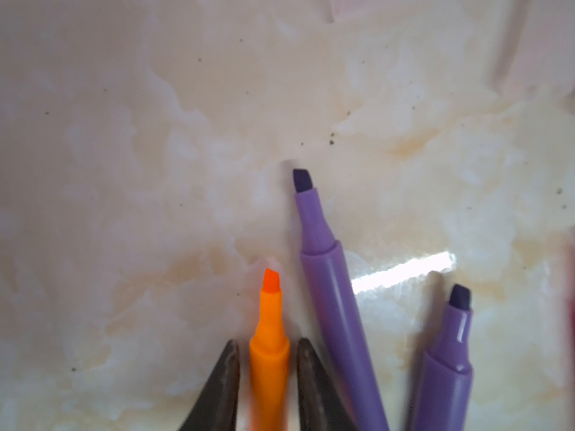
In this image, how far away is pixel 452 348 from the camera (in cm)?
8.5

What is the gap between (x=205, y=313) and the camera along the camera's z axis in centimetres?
8.8

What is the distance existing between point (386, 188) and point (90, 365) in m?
0.129

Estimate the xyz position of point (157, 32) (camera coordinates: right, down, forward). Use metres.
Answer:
(-0.042, -0.055, 0.073)

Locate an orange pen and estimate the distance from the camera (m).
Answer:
[268,336], 0.080 m

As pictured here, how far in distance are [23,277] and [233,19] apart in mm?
115

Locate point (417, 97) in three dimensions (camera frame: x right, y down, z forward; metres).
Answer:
(0.041, -0.035, 0.081)

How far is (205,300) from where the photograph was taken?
8.8 centimetres

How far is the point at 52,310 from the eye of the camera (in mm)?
85

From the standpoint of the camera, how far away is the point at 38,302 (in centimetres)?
8.5

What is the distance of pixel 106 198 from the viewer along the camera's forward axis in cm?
8.0

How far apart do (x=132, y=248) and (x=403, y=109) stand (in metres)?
0.103

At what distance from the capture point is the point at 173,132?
0.256 ft

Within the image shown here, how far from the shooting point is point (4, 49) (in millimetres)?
71

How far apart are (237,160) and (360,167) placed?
42 millimetres
